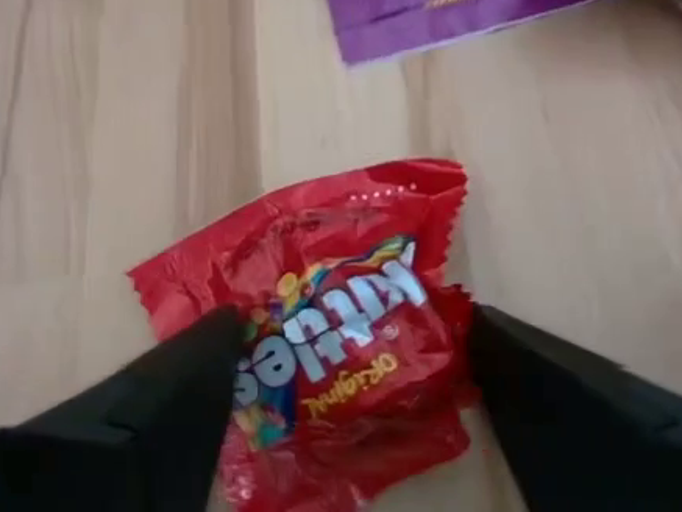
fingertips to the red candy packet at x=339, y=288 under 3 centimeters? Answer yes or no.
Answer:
Yes.
